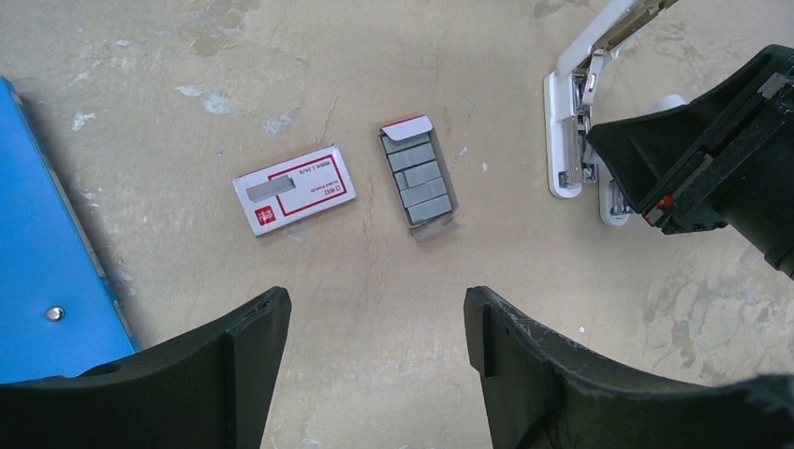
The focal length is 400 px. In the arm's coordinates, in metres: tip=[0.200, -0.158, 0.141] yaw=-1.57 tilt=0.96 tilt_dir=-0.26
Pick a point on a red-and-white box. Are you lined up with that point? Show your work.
Red-and-white box: pixel (299, 187)
Where the gripper would land, going straight down: (325, 280)
Gap right in the picture ≈ -0.020 m
Gap up in the picture ≈ 0.059 m
Picture right, in the arm's axes = (cos(yaw), sin(yaw)) = (cos(-1.57), sin(-1.57)) = (0.001, -1.000)
Picture up, in the arm's axes = (-sin(yaw), cos(yaw)) = (1.000, 0.001)
Move = gap right × picture right + gap up × picture up = -0.020 × (0.001, -1.000) + 0.059 × (1.000, 0.001) = (0.059, 0.020) m
Goal = tip + move = (0.200, -0.158) + (0.059, 0.020) = (0.259, -0.138) m
Length of the move = √(0.059² + 0.020²) = 0.062 m
Lined up (within 0.02 m)? 0.062 ≥ 0.02, so no
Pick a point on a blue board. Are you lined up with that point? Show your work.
Blue board: pixel (51, 270)
Where the gripper would land, going straight down: (325, 280)
Gap right in the picture ≈ -0.143 m
Gap up in the picture ≈ 0.008 m
Picture right, in the arm's axes = (cos(yaw), sin(yaw)) = (cos(-1.57), sin(-1.57)) = (0.001, -1.000)
Picture up, in the arm's axes = (-sin(yaw), cos(yaw)) = (1.000, 0.001)
Move = gap right × picture right + gap up × picture up = -0.143 × (0.001, -1.000) + 0.008 × (1.000, 0.001) = (0.008, 0.143) m
Goal = tip + move = (0.200, -0.158) + (0.008, 0.143) = (0.208, -0.015) m
Length of the move = √(0.008² + 0.143²) = 0.143 m
Lined up (within 0.02 m)? 0.143 ≥ 0.02, so no
